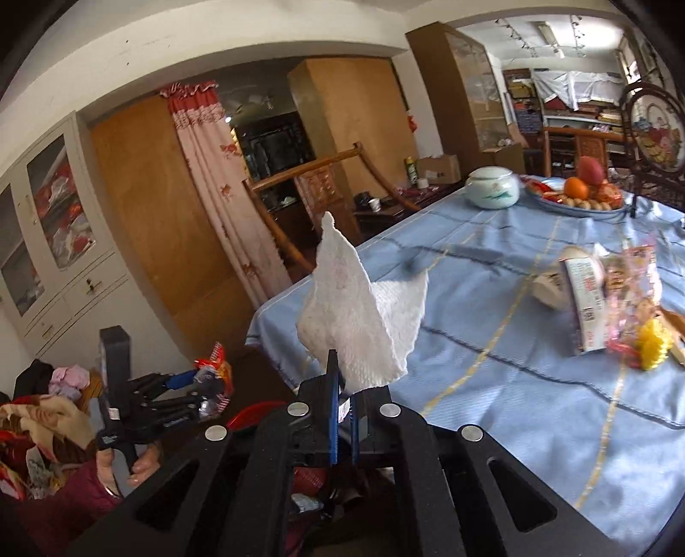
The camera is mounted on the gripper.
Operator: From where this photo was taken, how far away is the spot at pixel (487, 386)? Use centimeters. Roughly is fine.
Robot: 20 centimeters.
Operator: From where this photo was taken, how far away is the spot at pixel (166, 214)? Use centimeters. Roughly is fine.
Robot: 129 centimeters.
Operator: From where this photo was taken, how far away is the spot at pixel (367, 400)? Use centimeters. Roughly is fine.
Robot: 9 centimeters.
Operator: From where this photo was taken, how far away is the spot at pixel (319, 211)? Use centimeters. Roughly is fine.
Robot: 97 centimeters.
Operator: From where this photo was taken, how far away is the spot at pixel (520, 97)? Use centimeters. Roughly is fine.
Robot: 276 centimeters.
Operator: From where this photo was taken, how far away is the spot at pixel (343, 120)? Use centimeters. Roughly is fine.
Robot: 185 centimeters.
